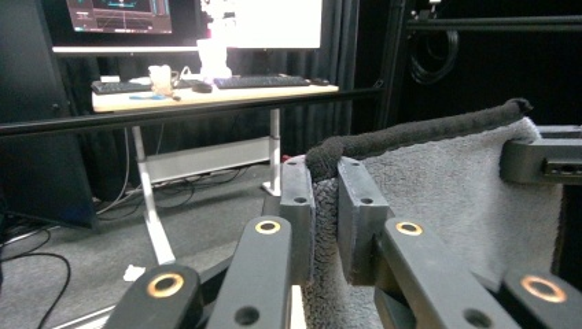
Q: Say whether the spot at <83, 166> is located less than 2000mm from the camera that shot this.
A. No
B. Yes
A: B
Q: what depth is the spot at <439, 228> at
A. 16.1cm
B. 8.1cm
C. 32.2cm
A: A
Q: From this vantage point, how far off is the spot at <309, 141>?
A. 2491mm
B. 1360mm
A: A
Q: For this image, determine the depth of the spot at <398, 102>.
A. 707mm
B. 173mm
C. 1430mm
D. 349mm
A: C
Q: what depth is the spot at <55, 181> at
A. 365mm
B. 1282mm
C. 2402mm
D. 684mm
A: B
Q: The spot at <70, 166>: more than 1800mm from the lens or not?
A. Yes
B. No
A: B
